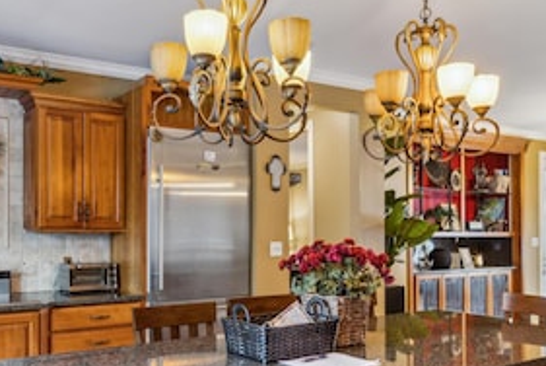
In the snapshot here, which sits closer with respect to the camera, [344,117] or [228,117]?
[228,117]

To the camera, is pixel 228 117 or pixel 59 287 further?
pixel 59 287

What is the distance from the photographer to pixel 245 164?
4489mm

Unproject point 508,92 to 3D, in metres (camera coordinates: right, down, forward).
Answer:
(2.18, -0.82, 6.00)

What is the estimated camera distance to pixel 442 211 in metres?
7.01

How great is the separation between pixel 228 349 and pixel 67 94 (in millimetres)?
2945

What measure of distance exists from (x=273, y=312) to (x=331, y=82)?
9.83 feet

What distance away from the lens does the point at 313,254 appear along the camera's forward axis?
2.23 metres

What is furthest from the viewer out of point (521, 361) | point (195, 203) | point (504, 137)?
point (504, 137)

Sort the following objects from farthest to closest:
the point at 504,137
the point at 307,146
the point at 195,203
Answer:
the point at 504,137, the point at 307,146, the point at 195,203

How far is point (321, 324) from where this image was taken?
2022 mm

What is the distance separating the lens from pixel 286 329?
1.93m

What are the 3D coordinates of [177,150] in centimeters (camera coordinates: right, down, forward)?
(-68, -22, 408)

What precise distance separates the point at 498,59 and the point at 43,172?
3.54m

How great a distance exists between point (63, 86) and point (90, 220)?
108cm

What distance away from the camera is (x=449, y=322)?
9.46 ft

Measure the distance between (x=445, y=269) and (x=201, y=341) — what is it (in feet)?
16.7

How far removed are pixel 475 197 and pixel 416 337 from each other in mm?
5727

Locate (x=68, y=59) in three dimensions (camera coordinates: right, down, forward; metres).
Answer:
(-1.53, -0.91, 4.30)

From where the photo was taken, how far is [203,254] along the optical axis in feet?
13.7

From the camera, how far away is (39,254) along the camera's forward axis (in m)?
4.12

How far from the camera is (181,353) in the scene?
79.9 inches

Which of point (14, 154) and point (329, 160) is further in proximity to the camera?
point (329, 160)
